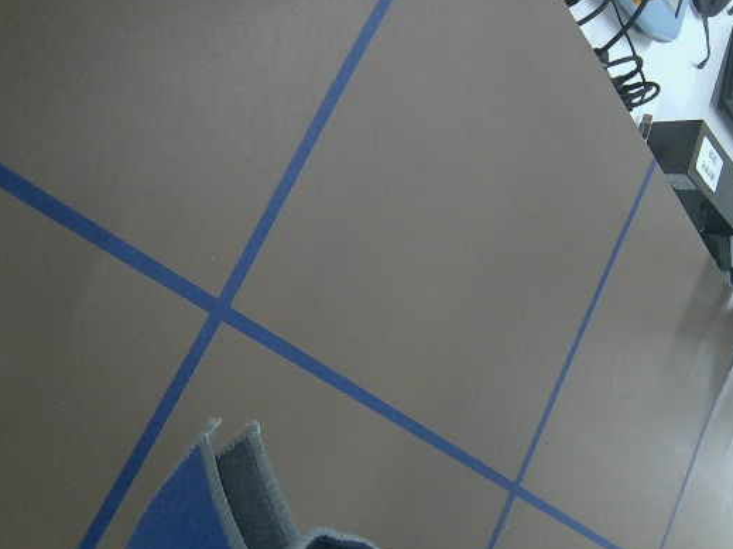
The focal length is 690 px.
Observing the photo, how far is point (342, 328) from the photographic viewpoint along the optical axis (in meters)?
0.506

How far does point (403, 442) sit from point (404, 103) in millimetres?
268

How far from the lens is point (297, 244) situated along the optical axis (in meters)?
0.473

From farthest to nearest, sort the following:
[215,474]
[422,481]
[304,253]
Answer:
1. [422,481]
2. [304,253]
3. [215,474]

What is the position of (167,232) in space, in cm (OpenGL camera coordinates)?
(-11.8, 2.5, -41.6)

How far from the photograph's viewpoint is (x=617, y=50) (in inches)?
32.41

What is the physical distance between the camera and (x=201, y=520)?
217 millimetres

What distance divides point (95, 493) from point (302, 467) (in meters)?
0.146

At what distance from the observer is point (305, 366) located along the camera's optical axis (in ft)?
1.607

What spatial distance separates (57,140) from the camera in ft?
1.221

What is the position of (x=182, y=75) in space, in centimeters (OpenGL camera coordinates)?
(-10.7, 11.6, -41.0)

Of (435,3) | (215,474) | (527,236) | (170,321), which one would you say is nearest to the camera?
(215,474)

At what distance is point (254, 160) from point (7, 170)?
14.2 cm

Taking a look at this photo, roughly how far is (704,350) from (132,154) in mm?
773

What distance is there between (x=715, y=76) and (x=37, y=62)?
0.961m

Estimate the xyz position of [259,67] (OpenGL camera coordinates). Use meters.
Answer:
(-0.067, 0.131, -0.440)

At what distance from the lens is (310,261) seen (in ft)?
1.579

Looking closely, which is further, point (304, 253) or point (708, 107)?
point (708, 107)

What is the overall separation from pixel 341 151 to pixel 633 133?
1.248 ft

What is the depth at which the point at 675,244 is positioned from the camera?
2.629ft

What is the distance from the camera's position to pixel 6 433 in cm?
37.3

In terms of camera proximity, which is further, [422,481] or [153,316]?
[422,481]

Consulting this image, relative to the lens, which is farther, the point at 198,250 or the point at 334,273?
the point at 334,273
